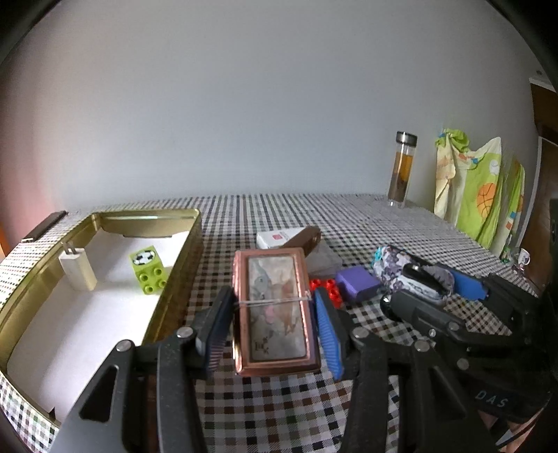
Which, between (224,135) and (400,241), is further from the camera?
(224,135)

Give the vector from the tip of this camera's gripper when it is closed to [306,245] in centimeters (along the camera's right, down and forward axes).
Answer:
(3.5, -2.7, 8.9)

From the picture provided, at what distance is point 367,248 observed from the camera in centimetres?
31.5

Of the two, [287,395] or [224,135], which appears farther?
[224,135]

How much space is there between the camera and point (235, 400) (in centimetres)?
11.5

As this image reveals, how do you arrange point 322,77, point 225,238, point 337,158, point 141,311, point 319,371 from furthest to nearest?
1. point 337,158
2. point 322,77
3. point 225,238
4. point 141,311
5. point 319,371

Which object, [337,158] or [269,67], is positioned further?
[337,158]

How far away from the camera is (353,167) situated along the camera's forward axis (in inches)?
21.57

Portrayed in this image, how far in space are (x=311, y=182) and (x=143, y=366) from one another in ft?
1.78

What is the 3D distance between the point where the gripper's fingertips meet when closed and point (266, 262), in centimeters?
2.3

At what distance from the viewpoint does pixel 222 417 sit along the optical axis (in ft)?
0.33

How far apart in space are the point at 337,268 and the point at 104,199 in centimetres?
57.2

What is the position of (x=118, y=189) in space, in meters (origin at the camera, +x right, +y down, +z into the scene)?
(-0.394, -0.125, 0.431)

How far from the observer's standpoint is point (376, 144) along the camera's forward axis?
1.733 ft

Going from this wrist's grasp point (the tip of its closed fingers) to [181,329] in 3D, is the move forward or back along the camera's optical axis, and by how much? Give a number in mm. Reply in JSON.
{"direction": "back", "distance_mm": 54}

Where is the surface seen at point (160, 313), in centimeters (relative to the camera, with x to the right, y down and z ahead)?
(-7.7, 5.1, 12.5)

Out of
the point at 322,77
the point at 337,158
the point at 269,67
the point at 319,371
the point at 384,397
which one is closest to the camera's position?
the point at 384,397

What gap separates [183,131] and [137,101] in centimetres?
15.1

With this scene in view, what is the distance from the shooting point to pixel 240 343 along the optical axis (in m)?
0.09

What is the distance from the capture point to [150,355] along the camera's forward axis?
65mm

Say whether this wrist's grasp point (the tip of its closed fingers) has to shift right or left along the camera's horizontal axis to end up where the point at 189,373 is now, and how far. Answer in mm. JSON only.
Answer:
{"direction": "left", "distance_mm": 29}

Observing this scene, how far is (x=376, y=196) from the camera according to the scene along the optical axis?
602 millimetres

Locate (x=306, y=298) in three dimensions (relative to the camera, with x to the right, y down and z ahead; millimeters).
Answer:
(18, 32, 109)

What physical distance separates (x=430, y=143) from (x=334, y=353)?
82.5 centimetres

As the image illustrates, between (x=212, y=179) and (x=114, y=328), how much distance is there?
0.41 m

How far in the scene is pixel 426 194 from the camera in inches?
25.78

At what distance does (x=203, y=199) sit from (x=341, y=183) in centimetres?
36.8
